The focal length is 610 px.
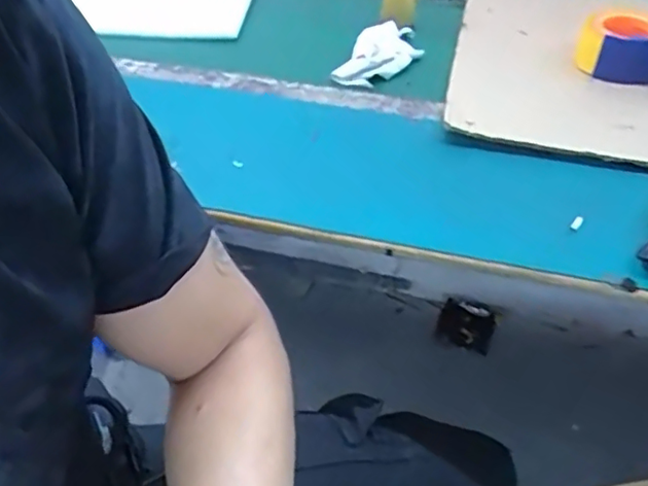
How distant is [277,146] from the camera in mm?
890

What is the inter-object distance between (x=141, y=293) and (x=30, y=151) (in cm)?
10.2

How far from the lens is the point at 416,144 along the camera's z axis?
0.707 meters

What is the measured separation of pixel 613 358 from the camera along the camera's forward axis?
1273 millimetres

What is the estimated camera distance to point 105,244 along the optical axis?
0.958 feet

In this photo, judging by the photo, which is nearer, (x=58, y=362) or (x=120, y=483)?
(x=58, y=362)

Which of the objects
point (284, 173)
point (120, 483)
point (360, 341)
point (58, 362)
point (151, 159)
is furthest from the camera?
point (360, 341)

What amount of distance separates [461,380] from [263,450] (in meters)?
1.121

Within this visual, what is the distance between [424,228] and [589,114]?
0.259m

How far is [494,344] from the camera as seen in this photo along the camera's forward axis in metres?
1.398

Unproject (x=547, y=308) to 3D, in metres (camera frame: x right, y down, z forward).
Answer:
(0.505, 0.148, 1.389)

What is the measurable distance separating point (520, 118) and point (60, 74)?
790 mm

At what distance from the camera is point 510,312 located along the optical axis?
1444mm

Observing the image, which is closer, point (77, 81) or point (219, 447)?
point (77, 81)

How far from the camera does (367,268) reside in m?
1.455

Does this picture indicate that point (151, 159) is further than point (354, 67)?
No

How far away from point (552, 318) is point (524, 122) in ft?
2.132

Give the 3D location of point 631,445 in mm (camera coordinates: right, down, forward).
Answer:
(581, 383, 1164)

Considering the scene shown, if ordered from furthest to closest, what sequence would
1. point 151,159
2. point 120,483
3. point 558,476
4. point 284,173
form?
point 558,476 > point 284,173 > point 120,483 > point 151,159

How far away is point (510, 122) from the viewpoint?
0.938 meters

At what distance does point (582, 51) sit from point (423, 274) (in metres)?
0.713

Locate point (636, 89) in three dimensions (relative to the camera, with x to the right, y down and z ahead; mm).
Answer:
(389, -192, 766)

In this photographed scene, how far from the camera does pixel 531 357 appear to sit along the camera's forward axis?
1361 mm
